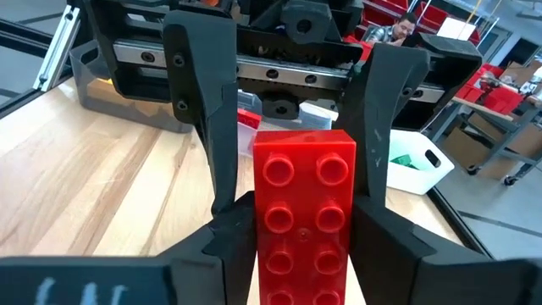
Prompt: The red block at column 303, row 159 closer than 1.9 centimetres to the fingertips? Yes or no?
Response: No

